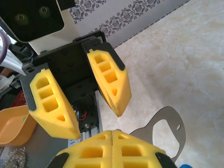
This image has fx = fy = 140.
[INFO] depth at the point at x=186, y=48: 16.3 inches
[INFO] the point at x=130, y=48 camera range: 22.6 inches
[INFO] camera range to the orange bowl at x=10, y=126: 25.8 inches
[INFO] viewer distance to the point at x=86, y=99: 17.6 inches
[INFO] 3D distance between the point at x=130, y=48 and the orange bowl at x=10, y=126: 26.3 inches
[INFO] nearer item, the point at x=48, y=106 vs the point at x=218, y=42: The point at x=48, y=106
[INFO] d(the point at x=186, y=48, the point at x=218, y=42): 3.1 inches
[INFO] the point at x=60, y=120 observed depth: 3.9 inches
